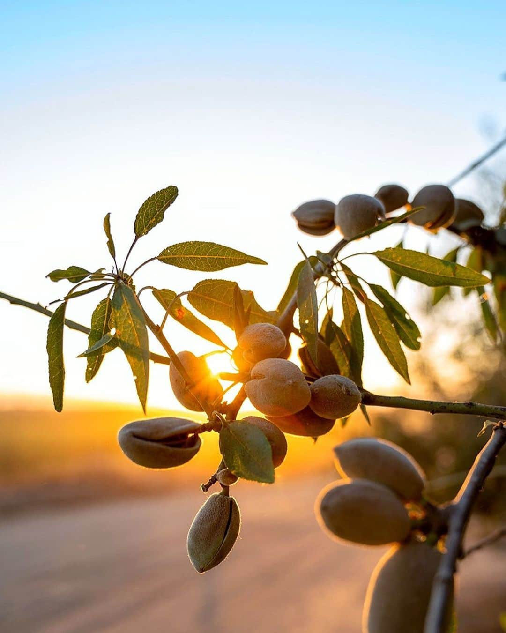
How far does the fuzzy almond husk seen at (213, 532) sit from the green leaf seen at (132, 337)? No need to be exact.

Close to 10 centimeters.

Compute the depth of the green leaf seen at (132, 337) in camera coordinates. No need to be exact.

41 centimeters, roughly.

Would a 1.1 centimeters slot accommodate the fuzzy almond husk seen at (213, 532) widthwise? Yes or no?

No.

